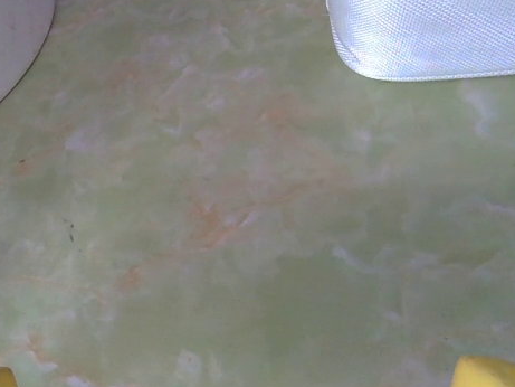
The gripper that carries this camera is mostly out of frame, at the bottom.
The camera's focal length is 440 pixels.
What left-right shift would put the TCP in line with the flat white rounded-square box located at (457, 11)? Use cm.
9.4 cm to the right, roughly.
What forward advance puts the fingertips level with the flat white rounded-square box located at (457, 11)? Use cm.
Roughly 12.8 cm.
